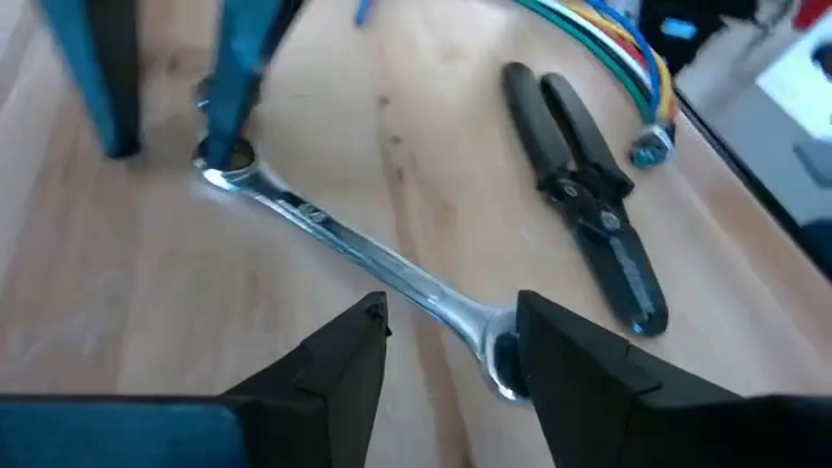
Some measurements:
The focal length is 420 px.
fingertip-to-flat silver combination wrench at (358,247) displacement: left: 3.1 centimetres, up: 0.4 centimetres, forward: 3.6 centimetres
